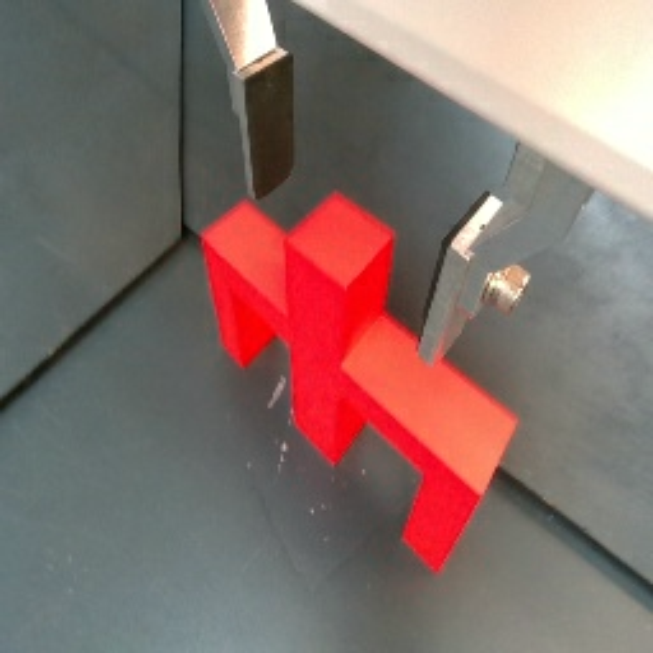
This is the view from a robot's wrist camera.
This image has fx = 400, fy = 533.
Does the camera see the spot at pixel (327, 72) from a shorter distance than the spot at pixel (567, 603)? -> nope
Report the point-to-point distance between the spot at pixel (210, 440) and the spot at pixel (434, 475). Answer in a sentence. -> The direct distance between the spot at pixel (210, 440) and the spot at pixel (434, 475) works out to 12.6 cm.
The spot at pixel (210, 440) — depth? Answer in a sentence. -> In this image, the depth of the spot at pixel (210, 440) is roughly 22.2 cm.
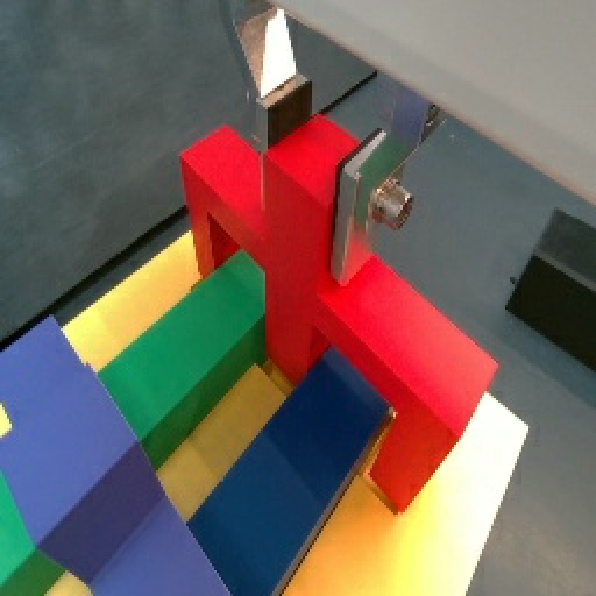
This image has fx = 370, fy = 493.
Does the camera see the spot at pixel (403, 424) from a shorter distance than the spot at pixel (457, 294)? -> yep
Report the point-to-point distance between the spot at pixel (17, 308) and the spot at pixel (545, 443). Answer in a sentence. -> The direct distance between the spot at pixel (17, 308) and the spot at pixel (545, 443) works out to 39.4 cm.
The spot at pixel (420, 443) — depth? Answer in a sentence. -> In this image, the depth of the spot at pixel (420, 443) is roughly 13.4 cm.
